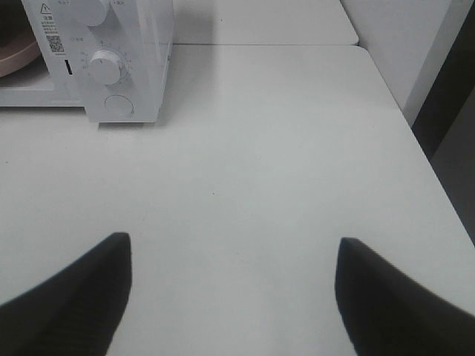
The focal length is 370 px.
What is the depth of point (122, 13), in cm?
39.8
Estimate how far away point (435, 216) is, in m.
0.417
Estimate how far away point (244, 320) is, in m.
0.335
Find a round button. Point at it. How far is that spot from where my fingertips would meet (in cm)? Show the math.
Where the fingertips would meet: at (238, 261), depth ≈ 12.0 cm
Round button: at (119, 105), depth ≈ 48.7 cm
Ahead = object depth - fingertip depth = 48.7 - 12.0 = 36.7 cm
Right of the fingertips ≈ -15.4 cm
Down from the fingertips ≈ -10.9 cm
Straight-line distance = sqrt(ahead^2 + right^2 + down^2) = sqrt(36.7^2 + (-15.4)^2 + (-10.9)^2) = 41.3 cm
